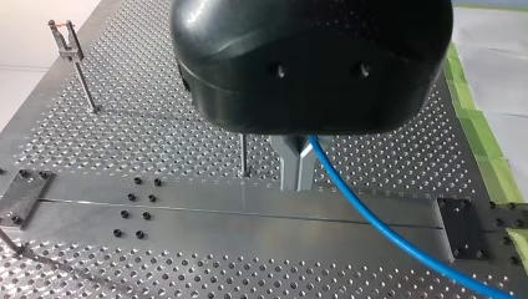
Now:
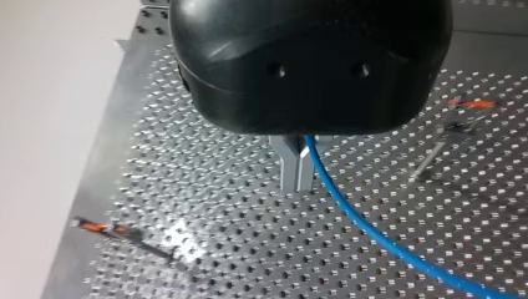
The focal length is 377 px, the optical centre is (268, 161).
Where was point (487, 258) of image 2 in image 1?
out of view
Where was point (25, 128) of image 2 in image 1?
out of view
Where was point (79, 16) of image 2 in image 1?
out of view
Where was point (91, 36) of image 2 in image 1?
out of view
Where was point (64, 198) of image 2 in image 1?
out of view
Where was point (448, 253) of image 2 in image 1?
out of view
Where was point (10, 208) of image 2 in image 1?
out of view
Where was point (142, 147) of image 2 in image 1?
out of view
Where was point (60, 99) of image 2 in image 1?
out of view
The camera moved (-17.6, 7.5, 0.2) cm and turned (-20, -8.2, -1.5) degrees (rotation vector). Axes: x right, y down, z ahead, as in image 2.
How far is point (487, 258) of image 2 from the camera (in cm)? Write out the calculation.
Same point in image 1: out of view, so can't triangulate
Depth by eye ≈ 40.4 cm
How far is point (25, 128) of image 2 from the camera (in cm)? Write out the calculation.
Same point in image 1: out of view, so can't triangulate
Depth by eye ≈ 134.5 cm
